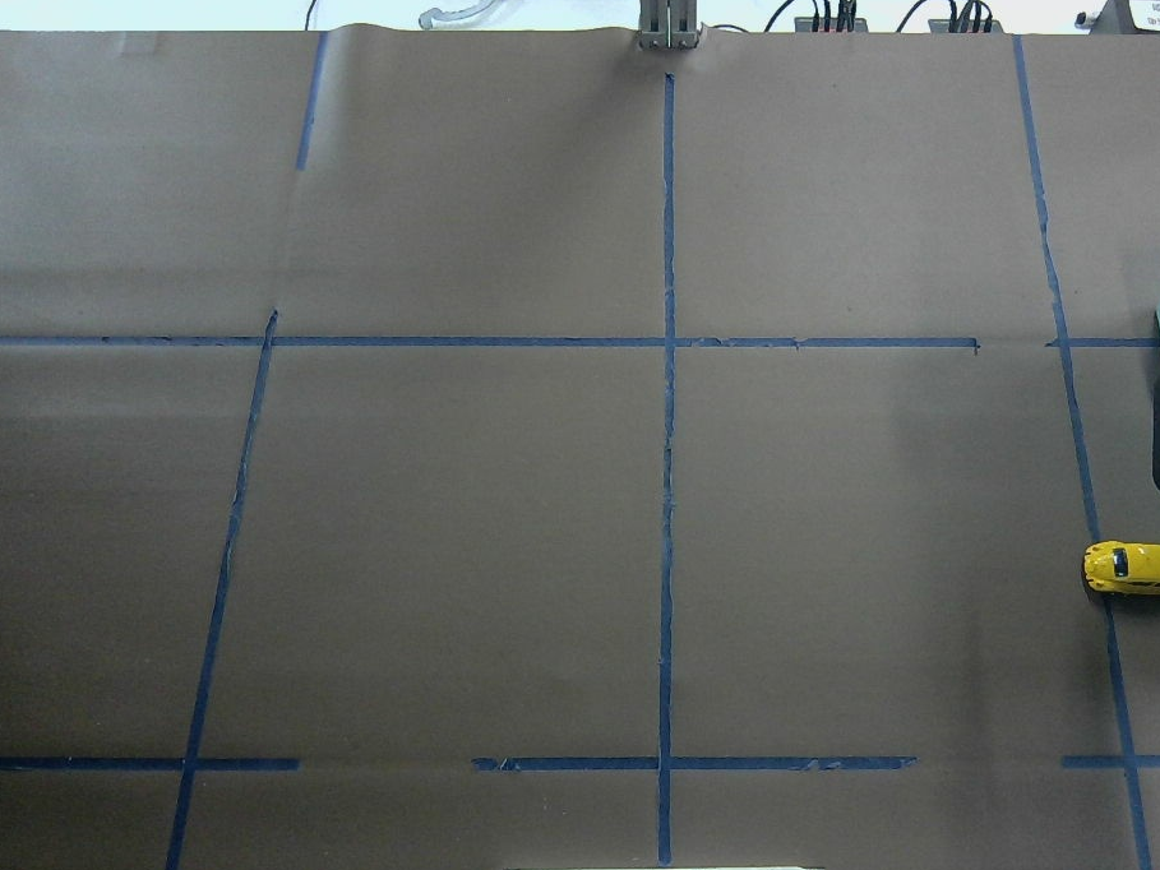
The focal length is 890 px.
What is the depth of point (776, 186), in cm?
96.8
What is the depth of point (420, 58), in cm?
102.3
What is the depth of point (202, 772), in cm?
75.0
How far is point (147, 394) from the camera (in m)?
0.871
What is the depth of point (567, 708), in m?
0.767
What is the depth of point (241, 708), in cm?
76.7
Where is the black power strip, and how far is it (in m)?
(846, 19), 1.123 m
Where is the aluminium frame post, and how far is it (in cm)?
(668, 19), 99.2 cm
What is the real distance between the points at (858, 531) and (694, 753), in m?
0.248
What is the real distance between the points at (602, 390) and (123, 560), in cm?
46.6
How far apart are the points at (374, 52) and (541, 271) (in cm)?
35.0
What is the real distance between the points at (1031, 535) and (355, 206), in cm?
76.3
